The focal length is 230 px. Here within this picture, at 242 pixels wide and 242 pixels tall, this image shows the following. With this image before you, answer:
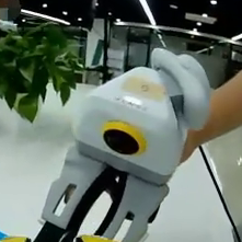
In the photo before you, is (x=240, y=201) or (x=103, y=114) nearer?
(x=103, y=114)

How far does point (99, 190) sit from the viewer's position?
174 millimetres

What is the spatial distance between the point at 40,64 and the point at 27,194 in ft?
1.12

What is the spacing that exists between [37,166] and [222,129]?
40.0cm

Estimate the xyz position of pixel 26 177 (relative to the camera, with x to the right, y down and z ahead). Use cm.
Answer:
(-18.9, 11.8, 43.4)

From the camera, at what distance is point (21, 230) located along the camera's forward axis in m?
0.29

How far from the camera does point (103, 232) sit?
0.15 m

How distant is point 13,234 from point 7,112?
2.226 ft

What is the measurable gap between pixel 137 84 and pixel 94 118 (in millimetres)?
32

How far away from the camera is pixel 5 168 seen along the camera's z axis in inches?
17.74

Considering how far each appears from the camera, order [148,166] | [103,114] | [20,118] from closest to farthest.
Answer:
[103,114] → [148,166] → [20,118]

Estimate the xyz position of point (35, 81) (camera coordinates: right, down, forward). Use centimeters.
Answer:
(-22.3, -10.8, 57.8)

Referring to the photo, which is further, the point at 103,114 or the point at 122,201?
the point at 122,201

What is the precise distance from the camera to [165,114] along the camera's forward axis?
0.418ft

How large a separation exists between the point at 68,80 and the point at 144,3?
5.14m

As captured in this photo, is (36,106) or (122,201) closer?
(122,201)

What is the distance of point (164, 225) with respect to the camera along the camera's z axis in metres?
0.37

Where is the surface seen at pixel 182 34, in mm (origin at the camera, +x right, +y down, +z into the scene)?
(1717, -2211, 5648)

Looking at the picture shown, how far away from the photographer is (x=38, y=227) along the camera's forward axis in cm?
31.0

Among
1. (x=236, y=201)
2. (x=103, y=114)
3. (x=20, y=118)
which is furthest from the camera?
(x=236, y=201)

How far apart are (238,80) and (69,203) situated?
0.22 meters

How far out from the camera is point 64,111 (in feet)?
3.20

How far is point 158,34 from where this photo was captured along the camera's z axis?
224.21 inches
